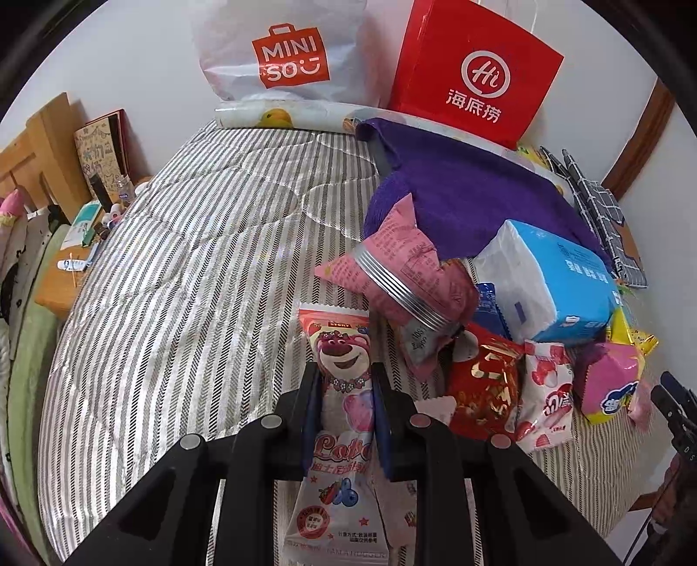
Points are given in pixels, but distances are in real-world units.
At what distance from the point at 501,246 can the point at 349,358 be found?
146 mm

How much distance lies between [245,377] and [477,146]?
0.407 meters

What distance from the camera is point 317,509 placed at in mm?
72

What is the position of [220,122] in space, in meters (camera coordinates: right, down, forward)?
(-0.165, -0.240, 0.270)

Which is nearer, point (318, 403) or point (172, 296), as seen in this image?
point (318, 403)

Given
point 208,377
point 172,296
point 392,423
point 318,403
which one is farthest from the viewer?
point 172,296

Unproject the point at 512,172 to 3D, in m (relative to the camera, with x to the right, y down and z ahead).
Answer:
(0.265, -0.205, 0.322)

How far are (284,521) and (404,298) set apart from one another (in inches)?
4.90

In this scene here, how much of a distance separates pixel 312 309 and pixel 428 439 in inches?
3.62

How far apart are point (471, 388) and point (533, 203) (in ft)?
1.141

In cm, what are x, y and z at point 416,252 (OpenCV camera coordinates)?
(3.5, -2.4, 12.6)

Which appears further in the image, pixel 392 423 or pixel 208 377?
pixel 208 377

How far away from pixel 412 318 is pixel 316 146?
0.259 metres

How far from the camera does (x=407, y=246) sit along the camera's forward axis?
127 millimetres

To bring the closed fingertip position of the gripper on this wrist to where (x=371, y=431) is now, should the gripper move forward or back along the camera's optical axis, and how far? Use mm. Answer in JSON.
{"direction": "back", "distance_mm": 37}

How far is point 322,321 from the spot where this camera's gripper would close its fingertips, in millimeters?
28

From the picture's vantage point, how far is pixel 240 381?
129 mm

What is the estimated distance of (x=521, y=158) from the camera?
12.82 inches

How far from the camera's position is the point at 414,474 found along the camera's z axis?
63mm

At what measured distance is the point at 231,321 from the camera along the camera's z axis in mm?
147

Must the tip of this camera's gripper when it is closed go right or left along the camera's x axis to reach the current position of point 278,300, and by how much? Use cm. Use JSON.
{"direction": "left", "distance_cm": 4.0}

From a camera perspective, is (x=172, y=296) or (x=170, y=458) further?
(x=172, y=296)

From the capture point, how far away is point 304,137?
297mm

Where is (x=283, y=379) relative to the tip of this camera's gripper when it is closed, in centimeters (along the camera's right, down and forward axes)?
(-3.1, 0.6, 0.4)

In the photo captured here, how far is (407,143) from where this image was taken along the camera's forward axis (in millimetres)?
295

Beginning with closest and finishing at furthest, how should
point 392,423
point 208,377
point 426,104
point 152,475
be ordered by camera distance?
point 152,475 < point 392,423 < point 208,377 < point 426,104

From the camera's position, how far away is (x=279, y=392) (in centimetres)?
13.0
